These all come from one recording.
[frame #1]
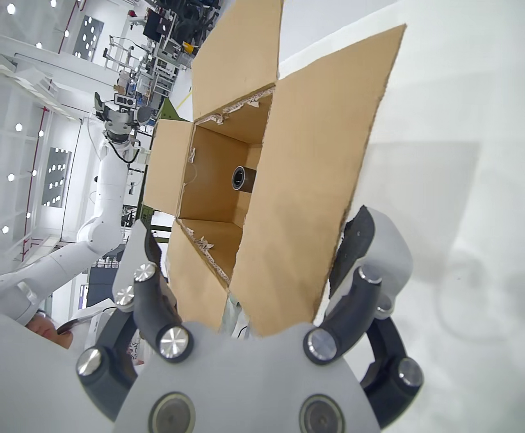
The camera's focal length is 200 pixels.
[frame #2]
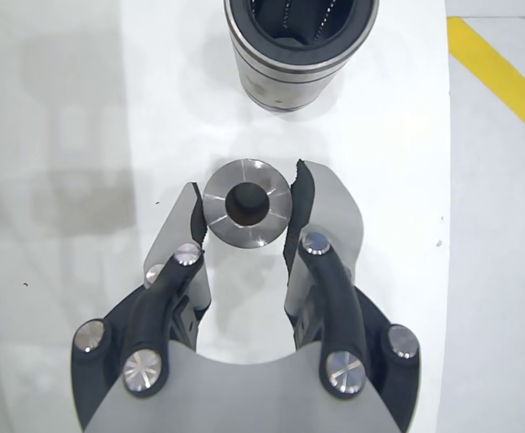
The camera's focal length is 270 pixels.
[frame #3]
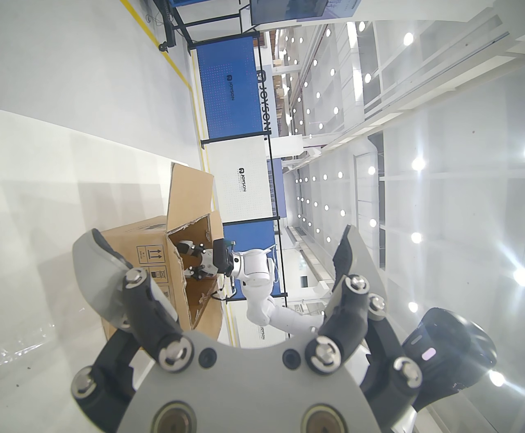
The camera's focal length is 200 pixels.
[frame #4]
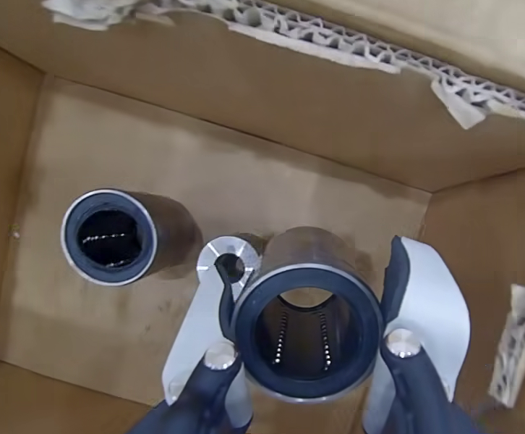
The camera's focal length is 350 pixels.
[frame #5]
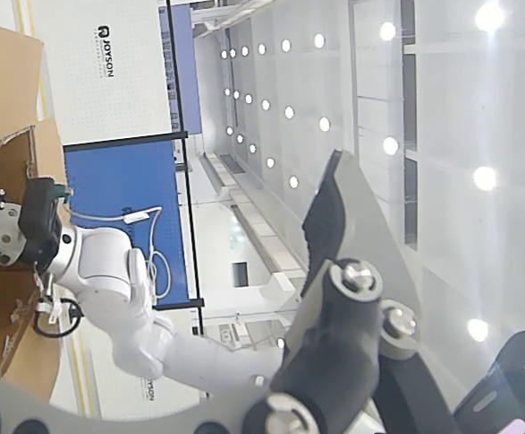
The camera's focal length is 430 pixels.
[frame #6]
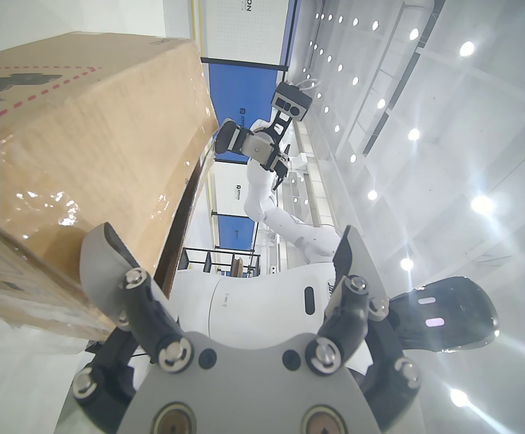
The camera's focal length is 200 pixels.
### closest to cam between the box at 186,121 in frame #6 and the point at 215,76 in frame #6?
The box at 186,121 in frame #6.

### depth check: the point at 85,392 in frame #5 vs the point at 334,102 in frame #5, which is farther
The point at 334,102 in frame #5.

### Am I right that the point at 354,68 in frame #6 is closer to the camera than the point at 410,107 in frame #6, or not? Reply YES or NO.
NO.

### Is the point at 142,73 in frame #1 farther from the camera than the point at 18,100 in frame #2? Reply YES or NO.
YES.

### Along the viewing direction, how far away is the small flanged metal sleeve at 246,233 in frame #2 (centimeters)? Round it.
About 11 cm.

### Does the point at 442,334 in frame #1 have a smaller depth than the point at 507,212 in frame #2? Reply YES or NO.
YES.

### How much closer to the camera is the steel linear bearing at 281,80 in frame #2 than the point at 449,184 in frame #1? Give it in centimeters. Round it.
10 cm.

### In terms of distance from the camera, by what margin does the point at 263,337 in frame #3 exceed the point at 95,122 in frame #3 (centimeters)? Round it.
About 253 cm.

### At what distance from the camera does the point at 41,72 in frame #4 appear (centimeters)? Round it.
About 27 cm.

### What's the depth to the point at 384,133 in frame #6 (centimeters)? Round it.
About 431 cm.

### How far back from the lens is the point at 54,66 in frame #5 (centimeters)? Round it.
About 285 cm.

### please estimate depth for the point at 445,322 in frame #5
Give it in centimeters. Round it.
About 534 cm.

